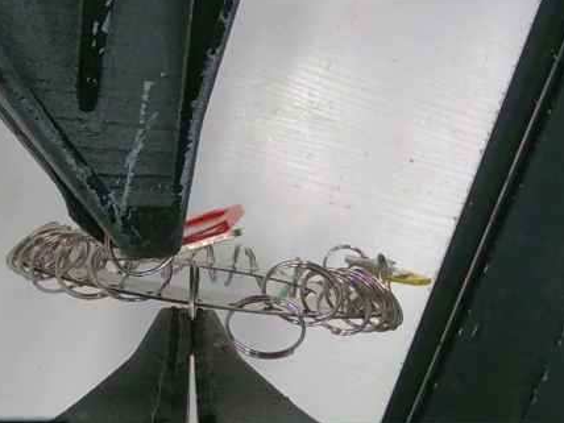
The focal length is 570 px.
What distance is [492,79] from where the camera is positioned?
0.384 metres

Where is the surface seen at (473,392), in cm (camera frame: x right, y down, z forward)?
(12.7, 12.1, 39.6)

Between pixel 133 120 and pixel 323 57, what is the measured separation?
0.287 meters

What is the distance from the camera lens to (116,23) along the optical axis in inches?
3.91

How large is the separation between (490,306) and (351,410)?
11.5cm

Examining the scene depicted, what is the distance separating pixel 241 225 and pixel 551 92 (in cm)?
21.1

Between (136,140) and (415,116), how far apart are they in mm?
299

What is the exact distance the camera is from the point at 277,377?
388mm

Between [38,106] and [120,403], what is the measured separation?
0.052m

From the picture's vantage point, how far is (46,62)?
0.309 feet

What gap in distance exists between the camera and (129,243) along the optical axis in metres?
0.113

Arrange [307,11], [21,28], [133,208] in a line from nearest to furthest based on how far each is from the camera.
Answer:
[21,28] < [133,208] < [307,11]

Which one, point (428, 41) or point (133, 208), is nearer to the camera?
point (133, 208)

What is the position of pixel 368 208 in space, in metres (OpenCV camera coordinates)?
(0.054, -0.001, 0.384)

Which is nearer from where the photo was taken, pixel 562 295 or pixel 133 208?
pixel 133 208

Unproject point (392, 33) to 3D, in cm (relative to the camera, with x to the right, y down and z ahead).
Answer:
(6.7, -11.1, 37.8)

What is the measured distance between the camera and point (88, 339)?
1.247 feet

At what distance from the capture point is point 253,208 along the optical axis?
0.380m

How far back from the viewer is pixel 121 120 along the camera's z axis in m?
0.105

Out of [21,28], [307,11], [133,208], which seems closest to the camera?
[21,28]

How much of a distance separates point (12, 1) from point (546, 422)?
418mm

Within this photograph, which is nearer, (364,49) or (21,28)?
(21,28)

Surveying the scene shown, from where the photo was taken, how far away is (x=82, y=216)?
0.113m
